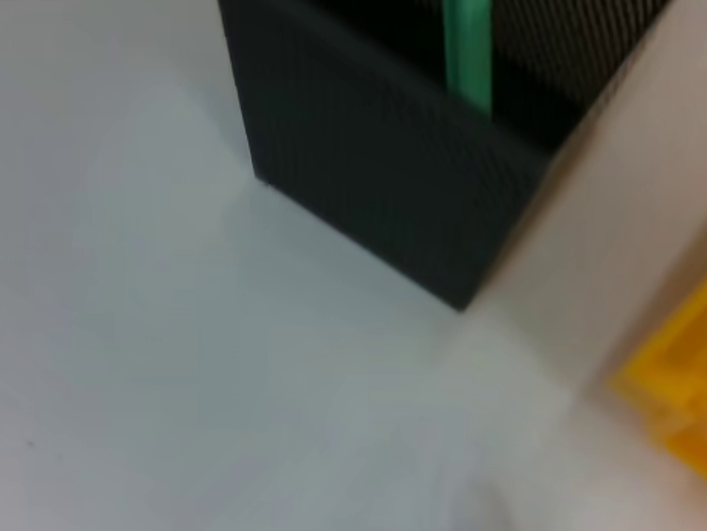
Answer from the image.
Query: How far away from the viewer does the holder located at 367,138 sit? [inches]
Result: 7.5 in
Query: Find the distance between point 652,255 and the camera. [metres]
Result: 0.257 m
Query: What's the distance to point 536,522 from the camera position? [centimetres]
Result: 23.6 cm
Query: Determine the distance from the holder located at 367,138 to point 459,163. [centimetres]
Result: 2.5 cm
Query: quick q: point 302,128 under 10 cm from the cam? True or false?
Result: false
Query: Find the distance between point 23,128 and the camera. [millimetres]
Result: 266 mm
